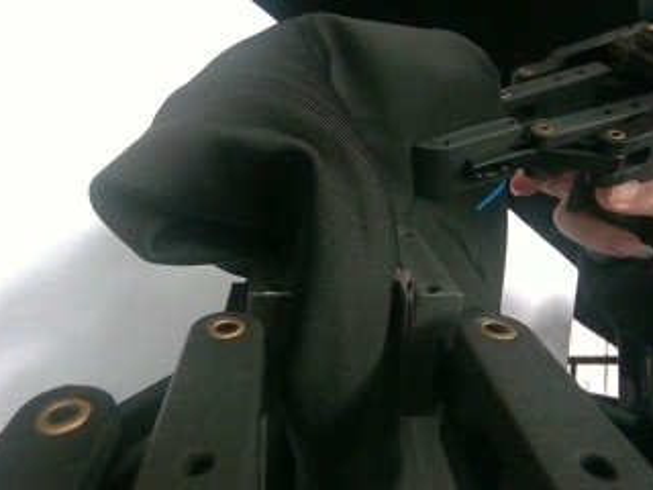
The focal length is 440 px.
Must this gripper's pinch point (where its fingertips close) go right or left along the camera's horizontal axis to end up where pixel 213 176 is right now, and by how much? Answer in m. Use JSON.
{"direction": "left", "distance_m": 0.023}

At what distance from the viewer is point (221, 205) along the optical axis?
0.090 metres

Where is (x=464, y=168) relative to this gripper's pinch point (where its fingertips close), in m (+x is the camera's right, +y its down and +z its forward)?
(0.052, -0.037, 0.062)

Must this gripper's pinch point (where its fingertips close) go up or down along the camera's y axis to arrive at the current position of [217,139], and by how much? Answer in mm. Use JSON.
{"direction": "up", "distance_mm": 28}

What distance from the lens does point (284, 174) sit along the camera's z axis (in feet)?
0.279

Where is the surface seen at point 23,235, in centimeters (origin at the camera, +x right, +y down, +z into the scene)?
(-14.4, -0.4, 19.9)

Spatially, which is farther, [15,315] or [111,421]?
[15,315]

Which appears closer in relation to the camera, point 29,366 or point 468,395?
point 468,395

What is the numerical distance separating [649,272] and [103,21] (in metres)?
0.399

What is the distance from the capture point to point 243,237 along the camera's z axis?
9.8cm

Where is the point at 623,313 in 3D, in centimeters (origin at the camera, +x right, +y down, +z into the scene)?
(17.5, 4.0, 27.4)

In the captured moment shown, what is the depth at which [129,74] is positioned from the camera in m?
0.301

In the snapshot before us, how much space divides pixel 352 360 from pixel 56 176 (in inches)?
8.48

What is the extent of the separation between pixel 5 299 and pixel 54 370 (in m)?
0.039

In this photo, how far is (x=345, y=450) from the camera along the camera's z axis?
8.1 centimetres

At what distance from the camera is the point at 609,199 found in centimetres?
19.5

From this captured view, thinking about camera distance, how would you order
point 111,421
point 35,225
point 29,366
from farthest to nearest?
point 35,225
point 29,366
point 111,421

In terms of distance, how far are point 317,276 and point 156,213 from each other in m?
0.038

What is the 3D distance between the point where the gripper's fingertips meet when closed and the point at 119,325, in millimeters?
129

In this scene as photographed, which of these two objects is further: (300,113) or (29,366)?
(29,366)

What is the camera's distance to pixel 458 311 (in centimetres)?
8.1

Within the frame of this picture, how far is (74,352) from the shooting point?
0.590 ft

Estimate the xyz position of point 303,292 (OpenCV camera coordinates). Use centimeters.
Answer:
(-0.4, 0.9, 8.0)

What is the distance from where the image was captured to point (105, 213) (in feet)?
0.296

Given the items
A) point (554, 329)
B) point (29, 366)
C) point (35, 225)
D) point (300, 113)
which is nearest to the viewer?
point (300, 113)

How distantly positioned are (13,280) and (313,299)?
0.173 metres

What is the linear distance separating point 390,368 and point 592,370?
1.246 m
